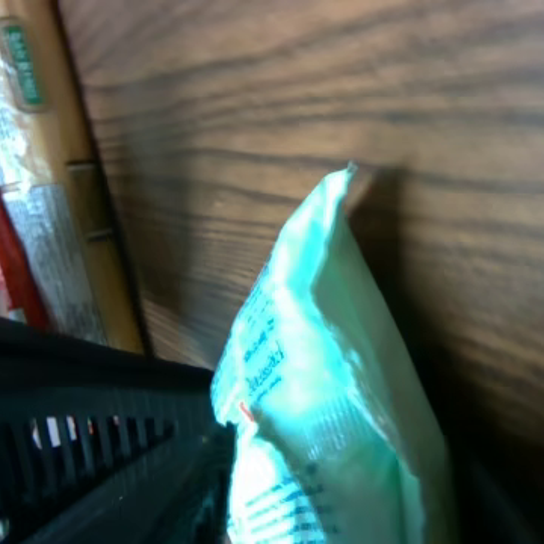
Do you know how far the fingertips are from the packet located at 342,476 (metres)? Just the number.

0.017

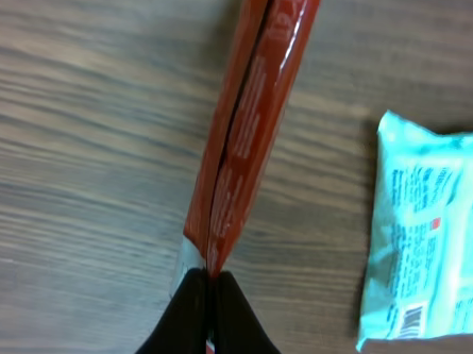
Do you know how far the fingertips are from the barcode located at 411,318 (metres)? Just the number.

0.124

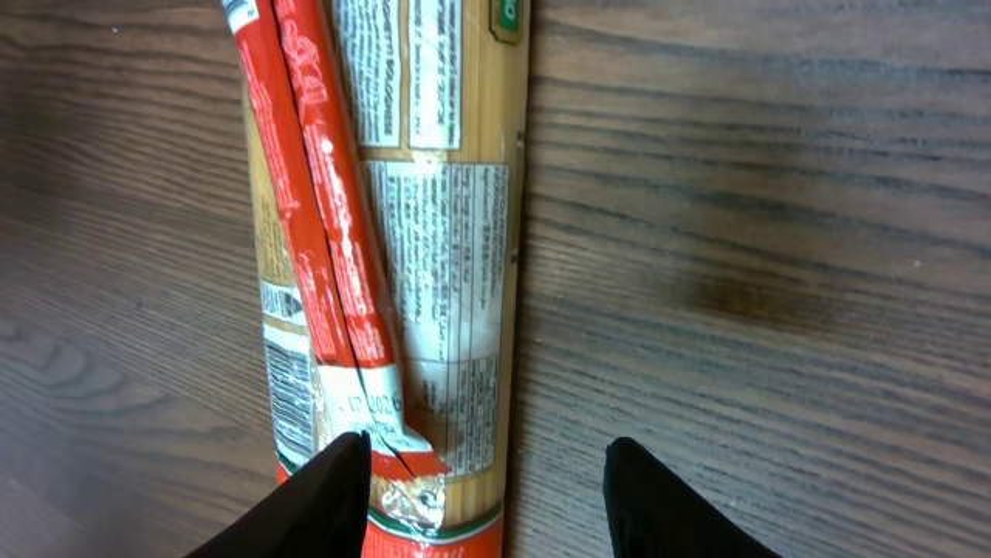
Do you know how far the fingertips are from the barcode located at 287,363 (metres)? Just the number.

0.082

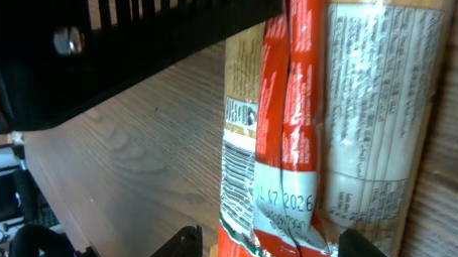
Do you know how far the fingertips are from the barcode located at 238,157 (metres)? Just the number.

0.048

